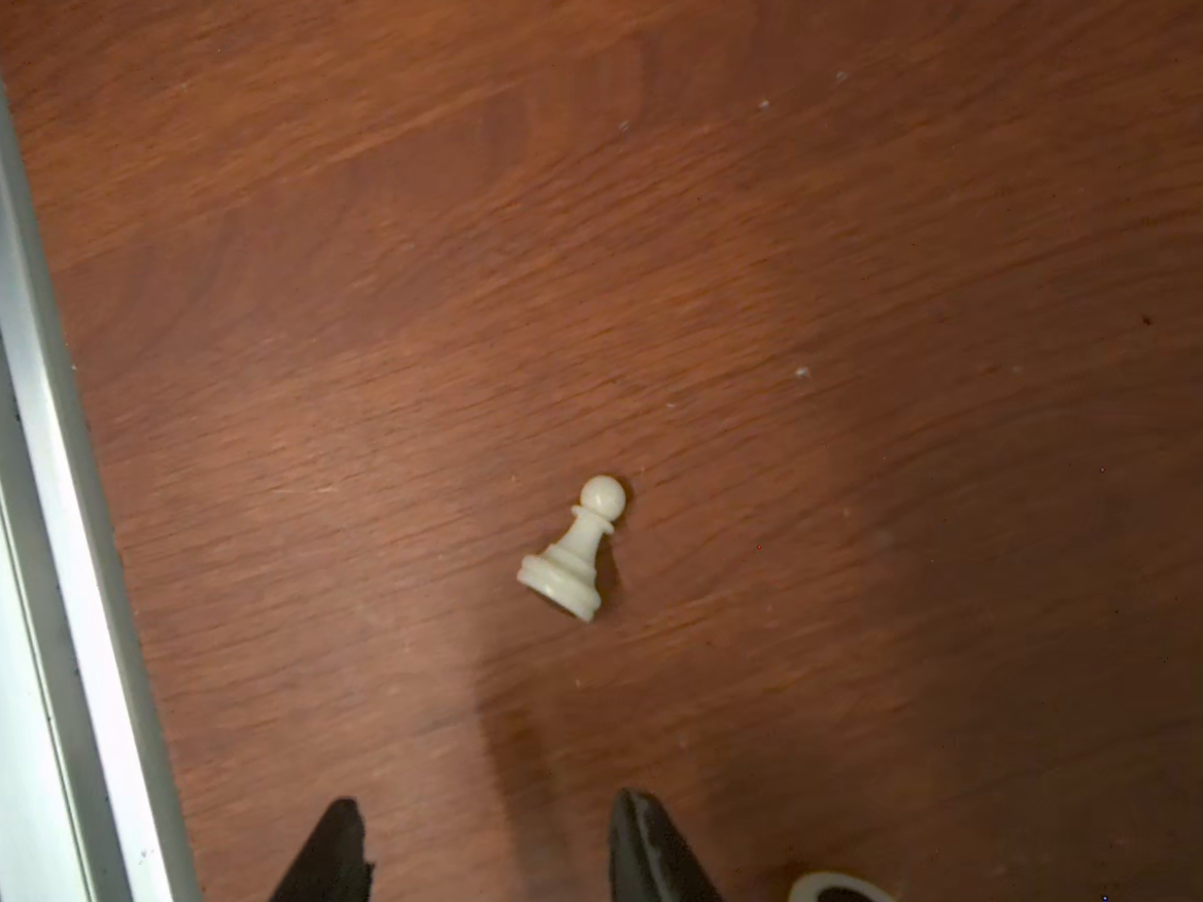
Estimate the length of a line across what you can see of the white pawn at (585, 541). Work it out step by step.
Actual size ≈ 2.4 cm
Edge pixels: (551, 600), (620, 485)
Size in pixels = √((620 − 551)² + (600 − 485)²) = 134 px
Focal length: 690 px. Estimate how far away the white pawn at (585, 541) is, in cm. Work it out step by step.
Depth = focal length × actual size ÷ size in pixels = 690 × 2.4 ÷ 134 = 12.4 cm
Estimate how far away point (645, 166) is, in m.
0.140
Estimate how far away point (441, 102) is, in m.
0.147
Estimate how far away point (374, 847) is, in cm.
13.7
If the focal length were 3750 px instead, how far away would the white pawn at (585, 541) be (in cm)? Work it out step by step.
Depth = focal length × actual size ÷ size in pixels = 3750 × 2.4 ÷ 134 = 67.2 cm
